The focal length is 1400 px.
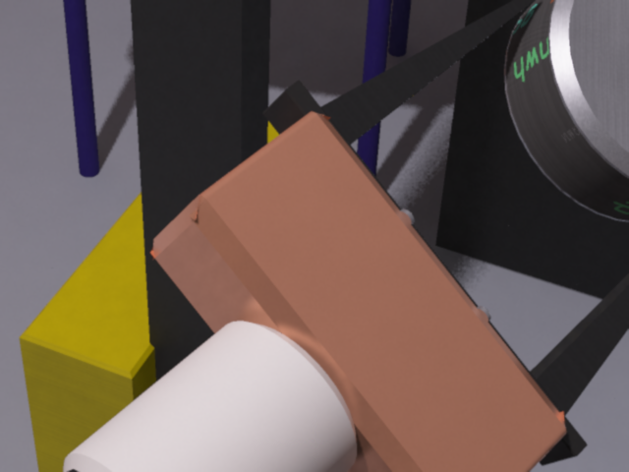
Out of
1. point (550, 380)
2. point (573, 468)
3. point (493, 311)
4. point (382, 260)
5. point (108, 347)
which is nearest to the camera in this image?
point (382, 260)

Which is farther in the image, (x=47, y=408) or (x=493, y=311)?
(x=493, y=311)

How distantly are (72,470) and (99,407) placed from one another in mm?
962

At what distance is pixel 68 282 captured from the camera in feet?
4.314

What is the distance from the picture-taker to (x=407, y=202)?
189.7 centimetres

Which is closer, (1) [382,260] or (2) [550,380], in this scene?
(1) [382,260]

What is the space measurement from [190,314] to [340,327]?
0.862 metres

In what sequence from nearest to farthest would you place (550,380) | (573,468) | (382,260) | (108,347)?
1. (382,260)
2. (550,380)
3. (108,347)
4. (573,468)

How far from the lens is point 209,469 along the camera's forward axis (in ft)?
1.082

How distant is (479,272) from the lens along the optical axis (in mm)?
1799

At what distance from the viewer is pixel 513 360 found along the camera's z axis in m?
0.379

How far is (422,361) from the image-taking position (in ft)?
1.201

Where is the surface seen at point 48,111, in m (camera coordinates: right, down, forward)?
(-0.384, -0.179, 2.014)

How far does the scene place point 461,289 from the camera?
382 mm

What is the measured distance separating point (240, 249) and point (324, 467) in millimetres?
59

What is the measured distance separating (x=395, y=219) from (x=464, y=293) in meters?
0.029

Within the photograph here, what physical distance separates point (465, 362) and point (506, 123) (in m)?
1.313

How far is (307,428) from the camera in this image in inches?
13.53

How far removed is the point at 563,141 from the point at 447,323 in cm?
8.7

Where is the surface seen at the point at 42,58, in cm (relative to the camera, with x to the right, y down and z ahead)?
(-41.1, -26.8, 211.0)

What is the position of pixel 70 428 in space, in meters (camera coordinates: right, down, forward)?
(-0.232, 0.182, 1.323)

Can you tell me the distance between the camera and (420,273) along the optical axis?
1.226 ft
